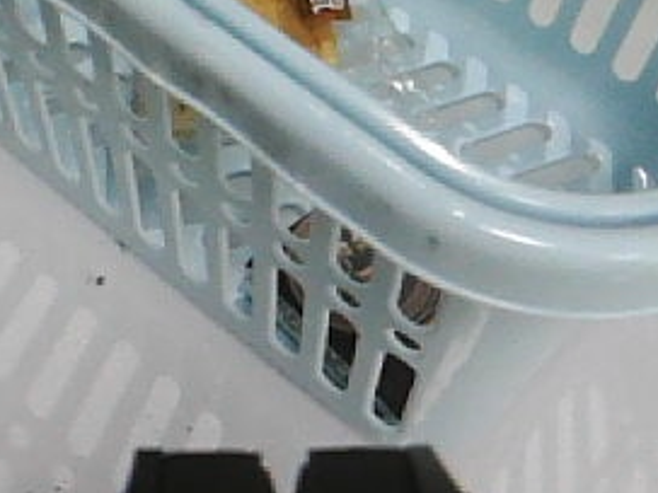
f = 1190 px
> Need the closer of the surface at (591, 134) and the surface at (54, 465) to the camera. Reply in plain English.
Between the surface at (591, 134) and the surface at (54, 465), the one more in the foreground is the surface at (54, 465).
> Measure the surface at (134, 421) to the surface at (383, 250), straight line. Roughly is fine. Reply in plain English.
The segment joining the surface at (134, 421) and the surface at (383, 250) has a length of 18 cm.
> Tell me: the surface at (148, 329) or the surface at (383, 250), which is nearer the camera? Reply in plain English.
Between the surface at (148, 329) and the surface at (383, 250), the one closer to the camera is the surface at (383, 250).
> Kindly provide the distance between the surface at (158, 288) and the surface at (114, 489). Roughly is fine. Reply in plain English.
The direct distance between the surface at (158, 288) and the surface at (114, 489) works out to 7 cm.
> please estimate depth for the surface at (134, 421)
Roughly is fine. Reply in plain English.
The distance from the camera to the surface at (134, 421) is 39 cm.
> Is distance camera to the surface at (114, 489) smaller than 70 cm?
yes
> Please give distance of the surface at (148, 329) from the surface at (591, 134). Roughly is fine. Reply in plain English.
The actual distance between the surface at (148, 329) and the surface at (591, 134) is close to 18 cm.
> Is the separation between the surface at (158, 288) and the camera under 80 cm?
yes
